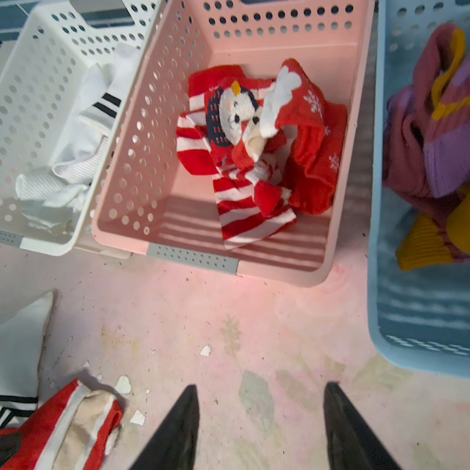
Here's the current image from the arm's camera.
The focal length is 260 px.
Input: Is the pink basket at 158,217 beyond where the jaws end up after a 130 mm advance along their pointing direction? Return JSON.
Output: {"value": true}
Input: Figure out whether the blue basket at 468,320 lies left or right of the hand. Return JSON.
Output: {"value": "right"}
Input: What side-to-side motion aligns the claw with the pink basket at 158,217 (millimeters)? Return JSON. Count left as positive.
Output: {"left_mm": 113}
